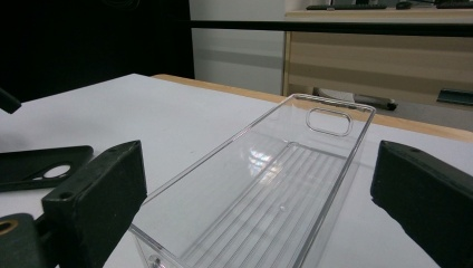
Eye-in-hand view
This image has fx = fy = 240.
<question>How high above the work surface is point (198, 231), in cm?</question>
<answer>0.0 cm.</answer>
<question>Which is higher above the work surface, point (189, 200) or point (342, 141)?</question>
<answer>Point (189, 200).</answer>
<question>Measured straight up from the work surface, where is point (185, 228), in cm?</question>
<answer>2.1 cm.</answer>
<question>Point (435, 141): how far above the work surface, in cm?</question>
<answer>0.0 cm.</answer>
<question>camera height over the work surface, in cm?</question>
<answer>17.5 cm.</answer>
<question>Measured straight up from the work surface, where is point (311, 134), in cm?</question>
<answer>1.6 cm.</answer>
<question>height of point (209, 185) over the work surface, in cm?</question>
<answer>4.2 cm.</answer>
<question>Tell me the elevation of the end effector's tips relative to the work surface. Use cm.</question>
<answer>11.7 cm.</answer>
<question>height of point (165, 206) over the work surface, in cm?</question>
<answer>5.5 cm.</answer>
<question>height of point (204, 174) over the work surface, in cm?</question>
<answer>5.7 cm.</answer>
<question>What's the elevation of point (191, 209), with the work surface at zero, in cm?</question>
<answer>3.4 cm.</answer>
